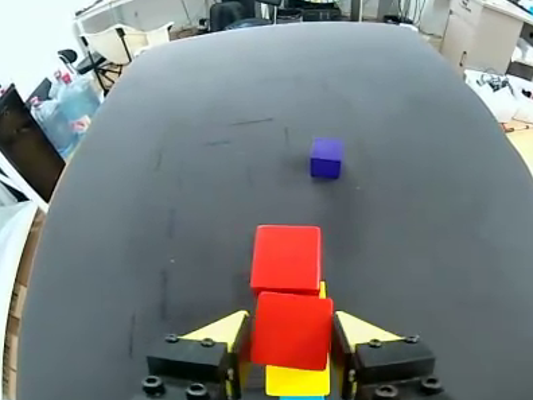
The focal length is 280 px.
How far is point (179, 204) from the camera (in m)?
0.29
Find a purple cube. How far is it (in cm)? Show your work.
Position in the image: (326, 155)
Edges: (324, 178), (328, 139)
Span in pixels = sqrt((328 - 324)^2 + (178 - 139)^2) = 39 px
True span ≈ 4.1 cm
Depth = focal length * true span / span in pixels = 280 * 4.1 / 39 = 29.4 cm
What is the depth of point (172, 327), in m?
0.22
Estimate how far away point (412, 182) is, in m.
0.29
